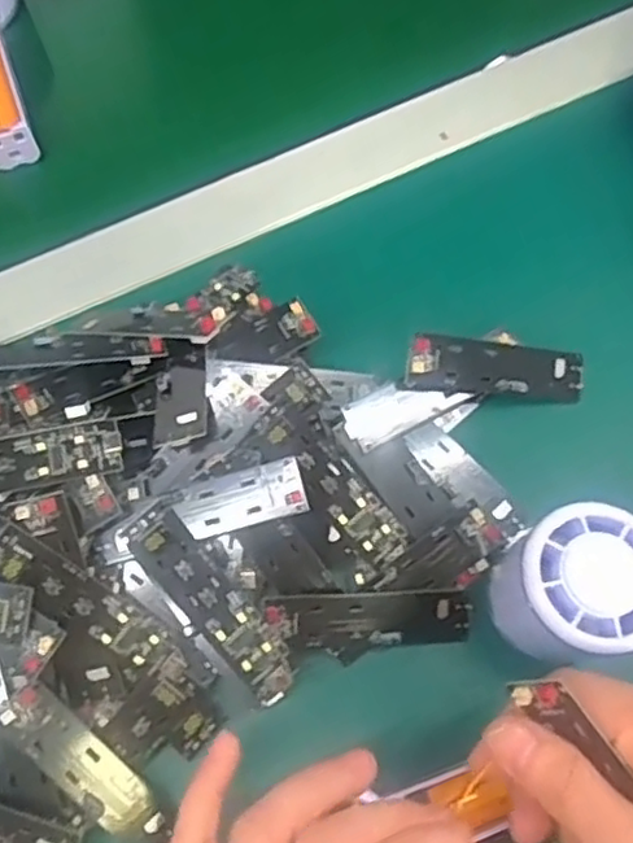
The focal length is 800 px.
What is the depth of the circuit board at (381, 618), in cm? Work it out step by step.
Edges: (266, 605), (468, 598)
Real size ≈ 8.8 cm
Size in pixels = √((468 − 266)² + (605 − 598)²) = 202 px
Depth = focal length × real size / size in pixels = 800 × 8.8 / 202 = 34.9 cm
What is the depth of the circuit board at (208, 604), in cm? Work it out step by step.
Edges: (134, 522), (287, 693)
Real size ≈ 9.5 cm
Size in pixels = √((287 − 134)² + (693 − 522)²) = 229 px
Depth = focal length × real size / size in pixels = 800 × 9.5 / 229 = 33.2 cm
